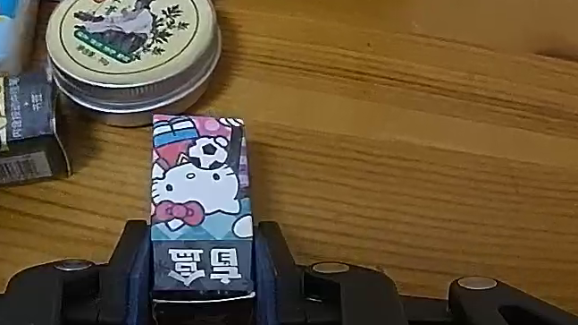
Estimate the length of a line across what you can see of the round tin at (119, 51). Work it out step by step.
Real size ~ 5.0 cm
Opposite edges: (51, 65), (218, 31)
Size in pixels = sqrt((218 - 51)**2 + (65 - 31)**2) = 170 px
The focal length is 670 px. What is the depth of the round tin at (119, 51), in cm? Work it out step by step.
Distance from the camera = focal length * real size / size in pixels = 670 * 5.0 / 170 = 19.7 cm
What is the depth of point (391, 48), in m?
0.221
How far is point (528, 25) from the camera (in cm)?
22.9
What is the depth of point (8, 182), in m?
0.183
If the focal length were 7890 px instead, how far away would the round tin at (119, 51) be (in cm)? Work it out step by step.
Distance from the camera = focal length * real size / size in pixels = 7890 * 5.0 / 170 = 232.1 cm
